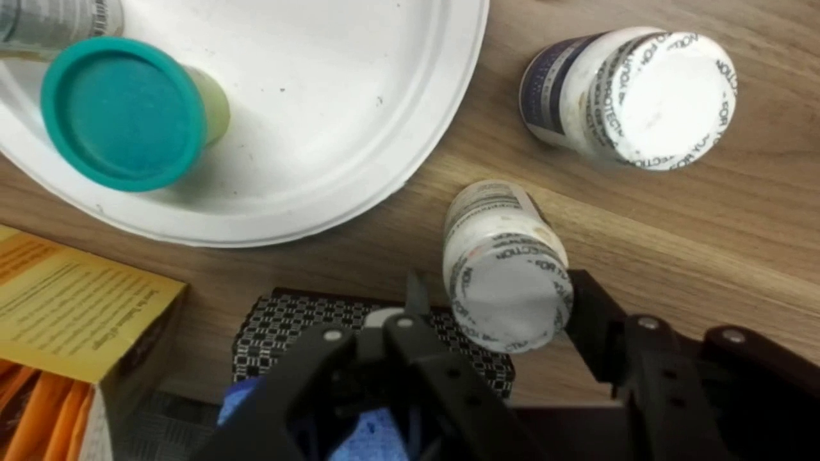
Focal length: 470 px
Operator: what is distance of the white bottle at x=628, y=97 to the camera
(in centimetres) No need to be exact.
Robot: 14
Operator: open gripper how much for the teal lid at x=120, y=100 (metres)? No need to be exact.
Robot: 0.05
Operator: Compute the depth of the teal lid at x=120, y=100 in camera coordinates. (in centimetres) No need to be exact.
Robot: 16
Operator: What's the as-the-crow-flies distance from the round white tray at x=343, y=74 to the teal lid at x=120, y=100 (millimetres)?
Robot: 87
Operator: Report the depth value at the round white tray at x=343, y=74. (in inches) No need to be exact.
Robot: 8
